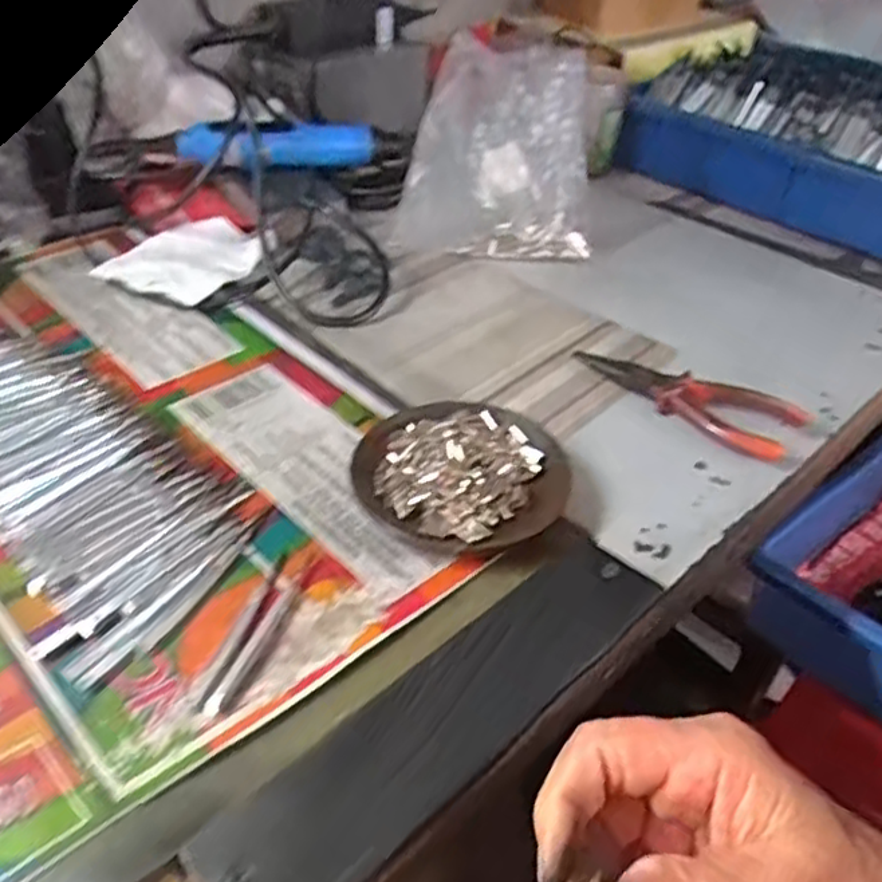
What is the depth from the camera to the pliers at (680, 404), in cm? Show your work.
Edge pixels: (581, 361), (778, 441)
Real size across the view ≈ 13.7 cm
Apparent size = √((778 - 581)² + (441 - 361)²) = 213 px
Focal length ≈ 810 px
Depth = focal length × real size / apparent size = 810 × 13.7 / 213 = 52.1 cm
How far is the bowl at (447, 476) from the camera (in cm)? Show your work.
Edge pixels: (349, 476), (572, 476)
Real size across the view ≈ 12.0 cm
Apparent size = 572 - 349 = 223 px
Depth = focal length × real size / apparent size = 810 × 12.0 / 223 = 43.6 cm
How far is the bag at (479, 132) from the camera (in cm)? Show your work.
Edge pixels: (470, 33), (471, 255)
Real size across the view ≈ 18.7 cm
Apparent size = √((471 - 470)² + (255 - 33)²) = 222 px
Depth = focal length × real size / apparent size = 810 × 18.7 / 222 = 68.2 cm
